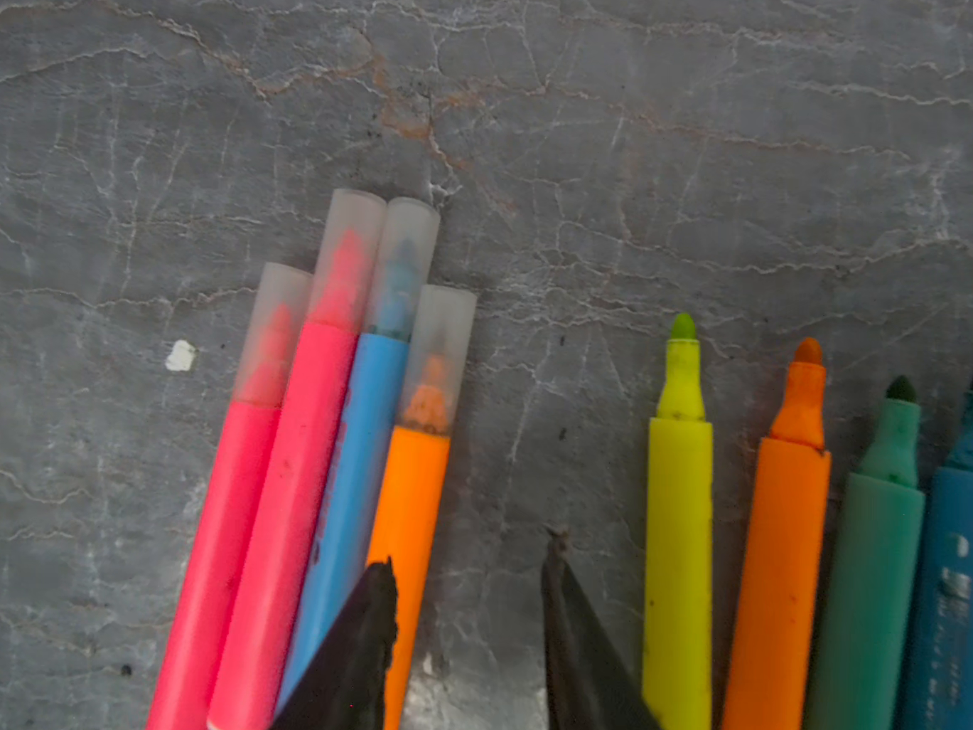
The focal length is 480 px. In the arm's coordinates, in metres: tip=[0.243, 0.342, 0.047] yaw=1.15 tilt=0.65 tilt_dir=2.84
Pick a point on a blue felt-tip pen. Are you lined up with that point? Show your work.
Blue felt-tip pen: at (414, 220)
Spot straight below the gripper: (469, 540)
Offset right in the image ~ -0.013 m
Offset up in the image ~ 0.081 m
Image right, in the arm's axes = (cos(yaw), sin(yaw)) = (cos(1.15), sin(1.15)) = (0.408, 0.913)
Image up, in the arm's axes = (-sin(yaw), cos(yaw)) = (-0.913, 0.408)
Move = offset right * image right + offset up * image up = -0.013 * (0.408, 0.913) + 0.081 * (-0.913, 0.408) = (-0.079, 0.021) m
New position = tip + move = (0.243, 0.342) + (-0.079, 0.021) = (0.164, 0.363) m
Length of the move = sqrt((-0.079)**2 + 0.021**2) = 0.082 m
Lined up (within 0.02 m)? 0.082 >= 0.02, so no
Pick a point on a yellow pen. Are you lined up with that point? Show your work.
Yellow pen: at (679, 428)
Spot straight below the gripper: (469, 540)
Offset right in the image ~ 0.053 m
Offset up in the image ~ 0.028 m
Image right, in the arm's axes = (cos(yaw), sin(yaw)) = (cos(1.15), sin(1.15)) = (0.408, 0.913)
Image up, in the arm's axes = (-sin(yaw), cos(yaw)) = (-0.913, 0.408)
Move = offset right * image right + offset up * image up = 0.053 * (0.408, 0.913) + 0.028 * (-0.913, 0.408) = (-0.004, 0.060) m
New position = tip + move = (0.243, 0.342) + (-0.004, 0.060) = (0.239, 0.402) m
Length of the move = sqrt((-0.004)**2 + 0.060**2) = 0.060 m
Lined up (within 0.02 m)? 0.060 >= 0.02, so no
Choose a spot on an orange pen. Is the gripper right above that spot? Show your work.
Orange pen: at (769, 662)
Spot straight below the gripper: (469, 540)
Offset right in the image ~ 0.070 m
Offset up in the image ~ -0.021 m
Image right, in the arm's axes = (cos(yaw), sin(yaw)) = (cos(1.15), sin(1.15)) = (0.408, 0.913)
Image up, in the arm's axes = (-sin(yaw), cos(yaw)) = (-0.913, 0.408)
Move = offset right * image right + offset up * image up = 0.070 * (0.408, 0.913) + (-0.021) * (-0.913, 0.408) = (0.048, 0.055) m
New position = tip + move = (0.243, 0.342) + (0.048, 0.055) = (0.291, 0.397) m
Length of the move = sqrt(0.048**2 + 0.055**2) = 0.073 m
Lined up (within 0.02 m)? 0.073 >= 0.02, so no
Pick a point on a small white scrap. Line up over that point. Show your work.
Small white scrap: at (182, 354)
Spot straight below the gripper: (469, 540)
Offset right in the image ~ -0.084 m
Offset up in the image ~ 0.048 m
Image right, in the arm's axes = (cos(yaw), sin(yaw)) = (cos(1.15), sin(1.15)) = (0.408, 0.913)
Image up, in the arm's axes = (-sin(yaw), cos(yaw)) = (-0.913, 0.408)
Move = offset right * image right + offset up * image up = -0.084 * (0.408, 0.913) + 0.048 * (-0.913, 0.408) = (-0.078, -0.057) m
New position = tip + move = (0.243, 0.342) + (-0.078, -0.057) = (0.165, 0.285) m
Length of the move = sqrt((-0.078)**2 + (-0.057)**2) = 0.097 m
Lined up before the move (within 0.02 m)? 0.097 >= 0.02, so no
